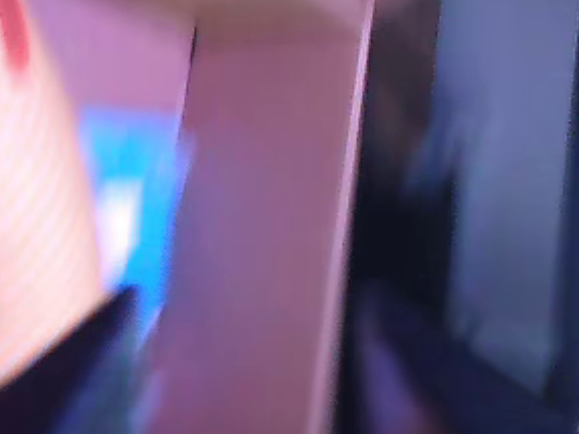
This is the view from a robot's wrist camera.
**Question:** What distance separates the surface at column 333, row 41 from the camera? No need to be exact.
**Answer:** 29 cm.

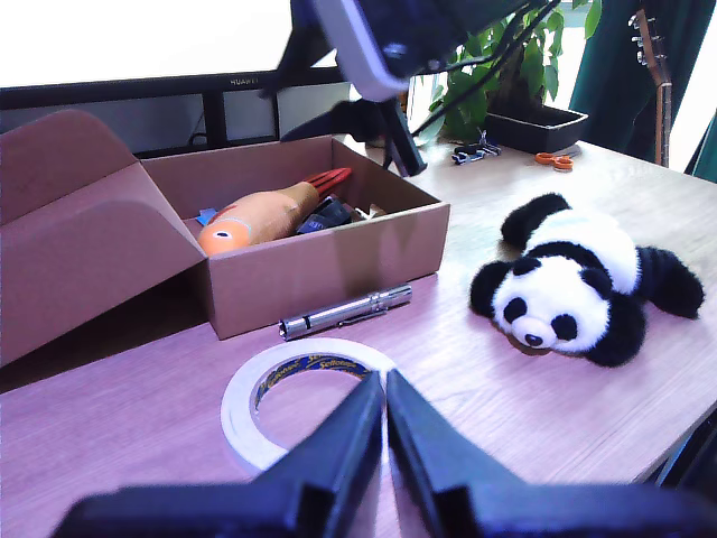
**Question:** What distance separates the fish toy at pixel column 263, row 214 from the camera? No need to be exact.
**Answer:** 41 cm.

